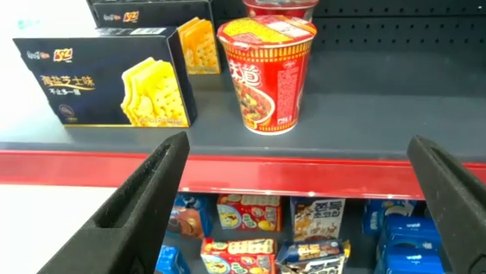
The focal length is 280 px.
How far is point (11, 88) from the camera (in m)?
0.401
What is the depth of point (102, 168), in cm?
31.1
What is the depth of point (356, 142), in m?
0.292
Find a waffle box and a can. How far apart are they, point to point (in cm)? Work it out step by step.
Waffle box: pixel (108, 70), depth ≈ 28.4 cm
Can: pixel (265, 40), depth ≈ 24.6 cm
Difference in the image plane ≈ 16.3 cm
Depth difference = 28.4 − 24.6 = 3.8 cm
Distance = √(difference in the image plane² + depth difference²) = √(16.3² + 3.8²) = 16.7 cm
